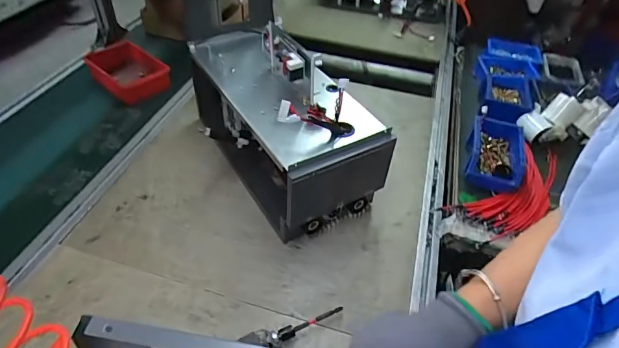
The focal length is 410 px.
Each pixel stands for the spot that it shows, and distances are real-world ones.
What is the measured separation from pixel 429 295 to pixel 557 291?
15.89 inches

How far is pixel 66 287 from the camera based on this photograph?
65.4 cm

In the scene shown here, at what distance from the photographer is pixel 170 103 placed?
106.1 centimetres

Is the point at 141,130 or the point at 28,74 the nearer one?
the point at 141,130

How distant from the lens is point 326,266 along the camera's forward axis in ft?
2.323

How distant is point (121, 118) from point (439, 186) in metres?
0.739

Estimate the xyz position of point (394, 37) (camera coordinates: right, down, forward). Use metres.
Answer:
(0.280, -0.446, 1.331)

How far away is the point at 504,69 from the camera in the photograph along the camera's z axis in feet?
3.633

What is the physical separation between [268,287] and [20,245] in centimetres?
43.2

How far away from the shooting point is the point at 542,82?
1068 millimetres

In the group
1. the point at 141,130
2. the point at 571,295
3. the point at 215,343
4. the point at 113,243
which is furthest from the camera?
the point at 141,130

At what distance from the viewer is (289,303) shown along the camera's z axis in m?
0.652

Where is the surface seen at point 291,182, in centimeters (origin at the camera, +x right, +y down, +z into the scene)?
(-2.6, 1.3, 59.4)

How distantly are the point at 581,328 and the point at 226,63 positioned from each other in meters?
0.721

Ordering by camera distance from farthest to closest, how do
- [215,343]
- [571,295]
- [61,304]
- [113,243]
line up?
[113,243], [61,304], [215,343], [571,295]

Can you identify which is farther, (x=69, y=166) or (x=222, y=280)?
(x=69, y=166)

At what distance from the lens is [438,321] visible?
35.6 centimetres

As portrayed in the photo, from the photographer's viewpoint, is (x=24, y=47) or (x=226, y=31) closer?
(x=226, y=31)

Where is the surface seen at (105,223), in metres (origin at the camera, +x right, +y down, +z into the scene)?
(-0.376, 0.091, 0.748)

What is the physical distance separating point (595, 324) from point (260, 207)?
2.046 ft

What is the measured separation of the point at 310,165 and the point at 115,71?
79.1 centimetres

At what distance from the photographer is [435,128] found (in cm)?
104.4

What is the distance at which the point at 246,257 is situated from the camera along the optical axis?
702mm
